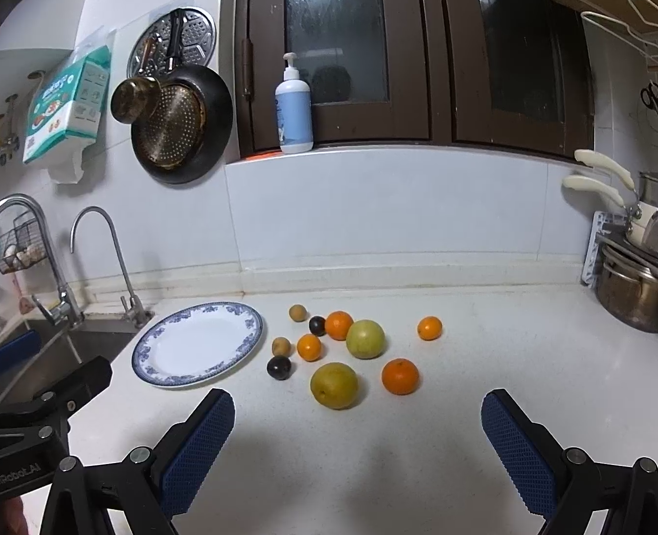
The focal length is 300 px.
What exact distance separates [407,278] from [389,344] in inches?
6.88

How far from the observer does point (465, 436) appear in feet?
0.763

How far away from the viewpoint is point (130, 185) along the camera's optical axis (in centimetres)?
52.2

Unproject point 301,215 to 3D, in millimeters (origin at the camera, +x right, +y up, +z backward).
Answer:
(-48, 90, -520)

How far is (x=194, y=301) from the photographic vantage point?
1.863 ft

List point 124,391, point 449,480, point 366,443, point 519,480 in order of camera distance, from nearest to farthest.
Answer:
point 519,480 → point 449,480 → point 366,443 → point 124,391

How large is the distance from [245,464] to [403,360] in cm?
19.7

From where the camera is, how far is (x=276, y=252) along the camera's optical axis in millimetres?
552

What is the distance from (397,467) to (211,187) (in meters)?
0.518

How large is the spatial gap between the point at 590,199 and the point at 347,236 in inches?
20.10

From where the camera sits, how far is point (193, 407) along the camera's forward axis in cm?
30.1

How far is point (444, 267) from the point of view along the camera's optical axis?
1.682ft

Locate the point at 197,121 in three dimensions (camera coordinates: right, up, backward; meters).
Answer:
(-0.221, 0.245, -0.425)

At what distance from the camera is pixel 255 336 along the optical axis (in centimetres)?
41.1

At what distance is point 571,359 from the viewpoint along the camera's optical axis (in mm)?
297

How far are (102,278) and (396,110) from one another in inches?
30.39

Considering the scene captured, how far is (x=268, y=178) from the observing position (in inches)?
19.68

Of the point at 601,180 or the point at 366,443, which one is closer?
the point at 366,443

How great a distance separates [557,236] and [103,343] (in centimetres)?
94.3

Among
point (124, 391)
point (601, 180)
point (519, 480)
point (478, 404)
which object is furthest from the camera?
point (601, 180)

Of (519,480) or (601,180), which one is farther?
(601,180)

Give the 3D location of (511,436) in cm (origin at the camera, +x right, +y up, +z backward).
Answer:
(5.7, -5.2, -7.0)

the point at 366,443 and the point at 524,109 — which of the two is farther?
the point at 524,109
